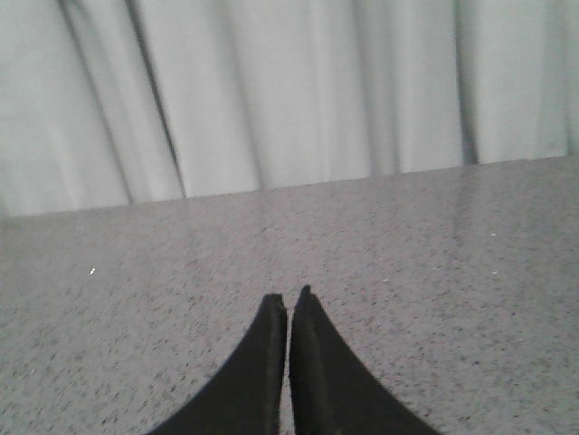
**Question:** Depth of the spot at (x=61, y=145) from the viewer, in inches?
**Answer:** 22.4

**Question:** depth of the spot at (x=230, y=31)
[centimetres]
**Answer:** 55.4

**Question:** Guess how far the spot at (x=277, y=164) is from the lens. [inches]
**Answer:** 24.9

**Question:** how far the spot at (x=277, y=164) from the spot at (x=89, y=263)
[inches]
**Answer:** 10.9

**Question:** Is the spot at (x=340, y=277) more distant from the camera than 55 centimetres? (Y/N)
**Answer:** N

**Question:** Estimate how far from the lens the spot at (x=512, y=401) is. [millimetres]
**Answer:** 272

